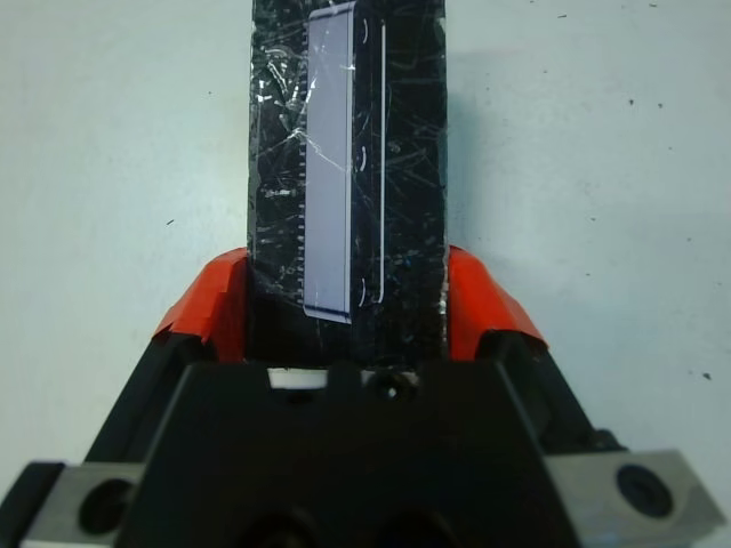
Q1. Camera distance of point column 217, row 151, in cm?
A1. 13.6

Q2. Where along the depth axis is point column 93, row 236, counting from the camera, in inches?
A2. 5.3

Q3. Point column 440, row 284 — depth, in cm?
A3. 9.7

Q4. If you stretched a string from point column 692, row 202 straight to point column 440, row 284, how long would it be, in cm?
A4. 8.6

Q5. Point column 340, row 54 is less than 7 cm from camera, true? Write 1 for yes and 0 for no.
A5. 0

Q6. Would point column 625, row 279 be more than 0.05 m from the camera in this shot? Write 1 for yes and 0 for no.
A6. 1

